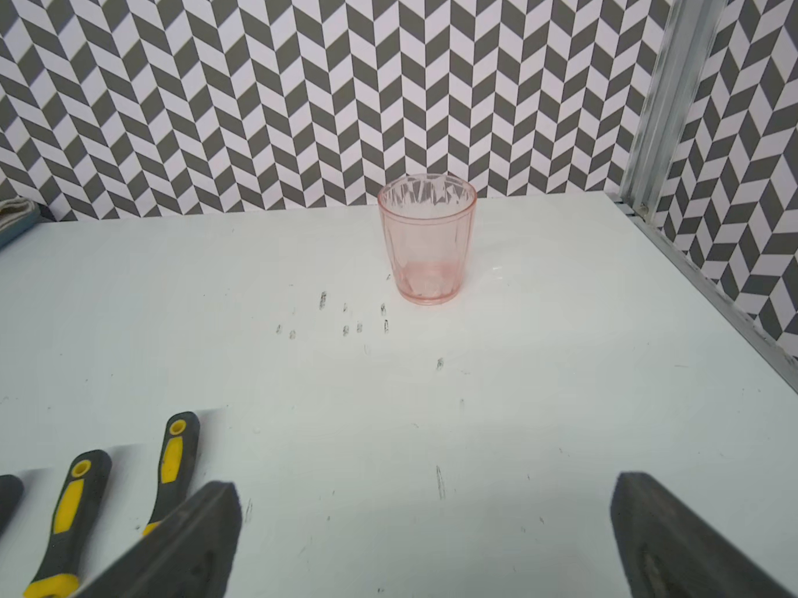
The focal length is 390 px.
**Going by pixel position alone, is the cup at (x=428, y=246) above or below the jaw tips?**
above

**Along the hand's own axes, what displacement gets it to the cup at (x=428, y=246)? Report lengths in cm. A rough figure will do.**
right: 2 centimeters, down: 3 centimeters and forward: 19 centimeters

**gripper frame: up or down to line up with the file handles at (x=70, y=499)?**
down

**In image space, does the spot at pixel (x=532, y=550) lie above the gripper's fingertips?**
no

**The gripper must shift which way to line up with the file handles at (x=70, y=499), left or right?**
left

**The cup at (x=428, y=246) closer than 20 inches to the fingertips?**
yes

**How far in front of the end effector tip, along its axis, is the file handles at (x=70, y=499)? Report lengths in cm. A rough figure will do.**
approximately 6 centimeters

